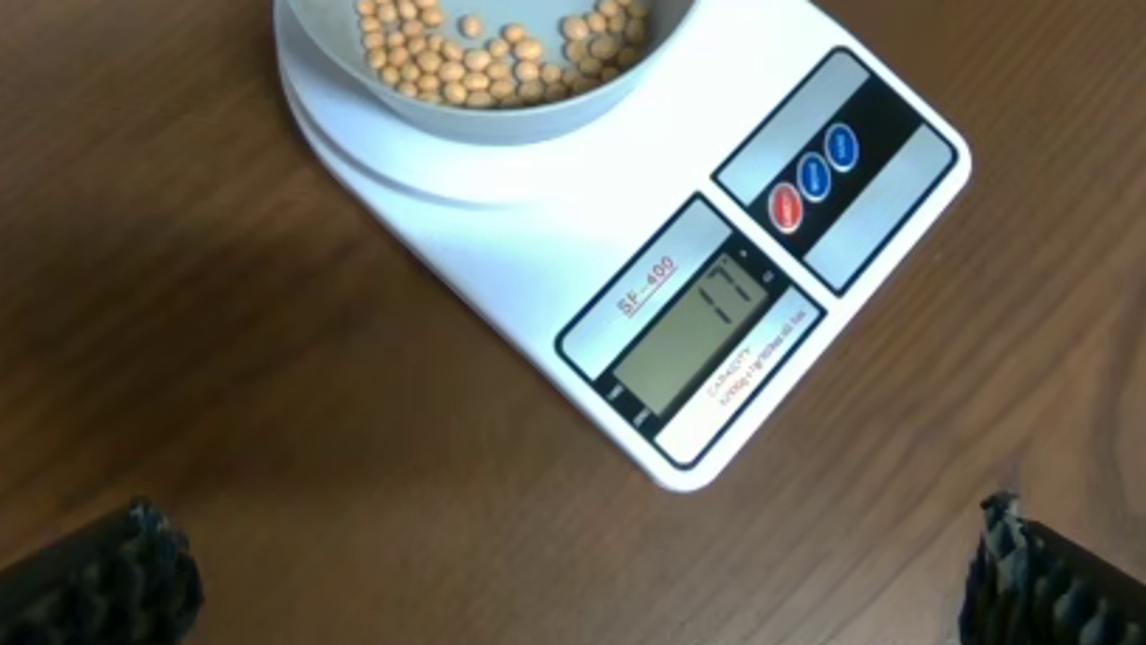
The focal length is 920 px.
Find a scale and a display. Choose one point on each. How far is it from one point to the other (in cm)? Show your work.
Scale: pixel (671, 243), depth: about 28.3 cm
Display: pixel (713, 311), depth: about 27.9 cm
Difference across the image: about 2.4 cm
Depth difference = 28.3 - 27.9 = 0.4 cm
Total distance = sqrt(difference across the image^2 + depth difference^2) = sqrt(2.4^2 + 0.4^2) = 2.4 cm
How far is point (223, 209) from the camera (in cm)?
30.4
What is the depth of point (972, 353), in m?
0.296
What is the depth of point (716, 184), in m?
0.289
